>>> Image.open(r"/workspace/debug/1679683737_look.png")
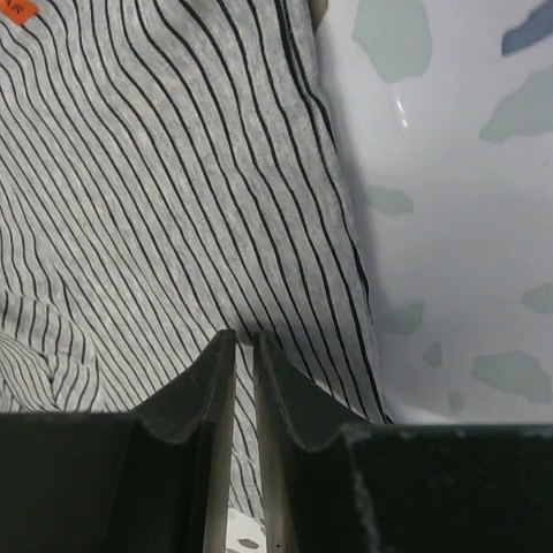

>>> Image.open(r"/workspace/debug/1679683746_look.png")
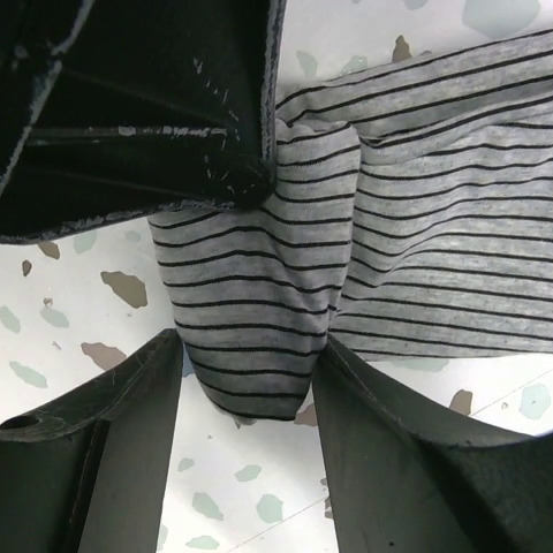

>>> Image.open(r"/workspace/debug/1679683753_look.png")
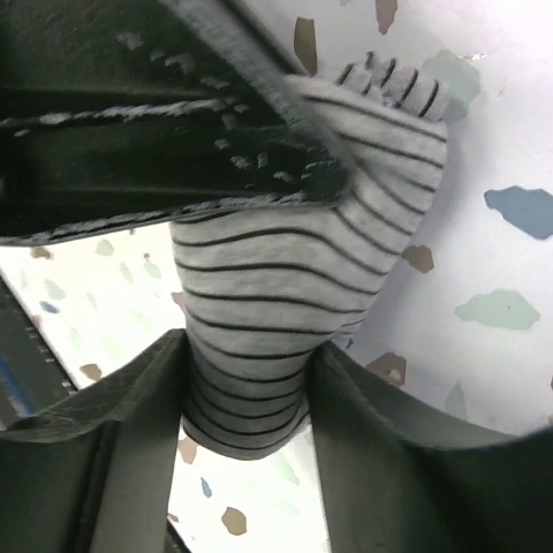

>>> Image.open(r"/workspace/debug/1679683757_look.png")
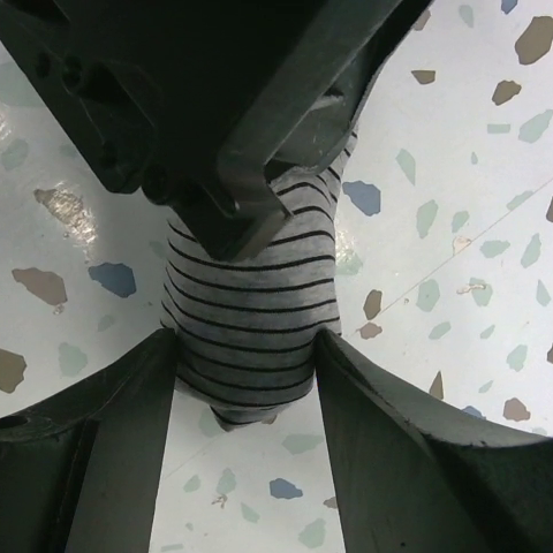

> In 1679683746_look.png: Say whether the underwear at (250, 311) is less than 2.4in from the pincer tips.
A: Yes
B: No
A
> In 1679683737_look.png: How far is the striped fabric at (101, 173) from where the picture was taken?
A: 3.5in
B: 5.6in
B
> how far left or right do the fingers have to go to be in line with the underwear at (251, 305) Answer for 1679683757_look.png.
Right: 0.1in
